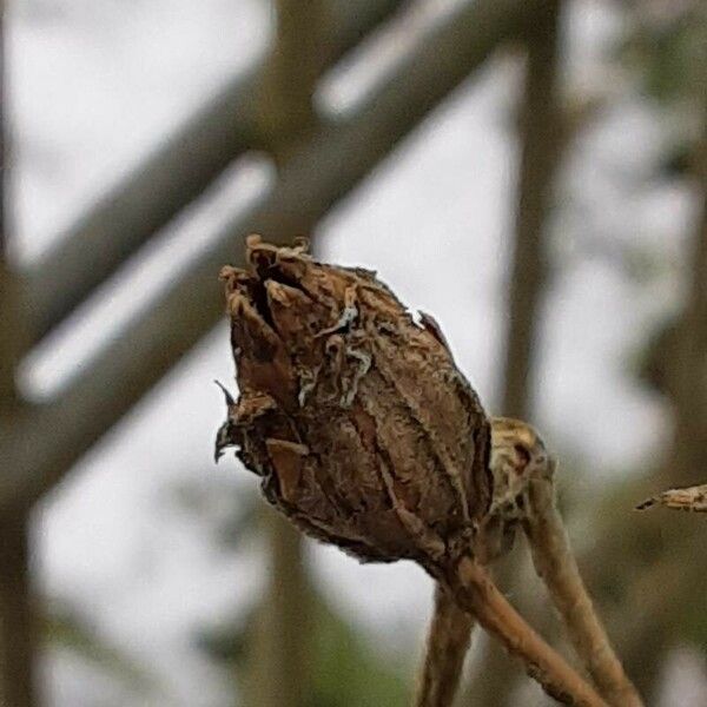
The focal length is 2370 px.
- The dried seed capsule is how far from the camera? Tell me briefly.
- The camera sees the dried seed capsule at a depth of 7.7 cm.
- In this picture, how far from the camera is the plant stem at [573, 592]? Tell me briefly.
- The plant stem at [573, 592] sits 8.5 cm from the camera.
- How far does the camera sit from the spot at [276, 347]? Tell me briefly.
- The z-distance from the camera to the spot at [276, 347] is 7.5 cm.
